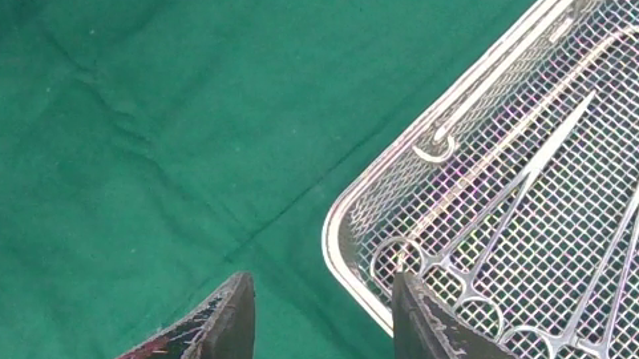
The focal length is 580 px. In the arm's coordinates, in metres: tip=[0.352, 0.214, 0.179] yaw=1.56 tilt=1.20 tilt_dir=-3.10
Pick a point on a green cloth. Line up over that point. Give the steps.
Green cloth: pixel (219, 31)
Where the gripper would land: (367, 345)
Offset right in the picture ~ -0.091 m
Offset up in the picture ~ 0.195 m
Picture right, in the arm's axes = (cos(yaw), sin(yaw)) = (cos(1.56), sin(1.56)) = (0.011, 1.000)
Picture up, in the arm's axes = (-sin(yaw), cos(yaw)) = (-1.000, 0.011)
Move = offset right * picture right + offset up * picture up = -0.091 * (0.011, 1.000) + 0.195 * (-1.000, 0.011) = (-0.196, -0.089) m
Goal = tip + move = (0.352, 0.214) + (-0.196, -0.089) = (0.156, 0.125) m
Distance to move = sqrt((-0.196)**2 + (-0.089)**2) = 0.215 m
Lined up to begin with (within 0.02 m)? 0.215 >= 0.02, so no
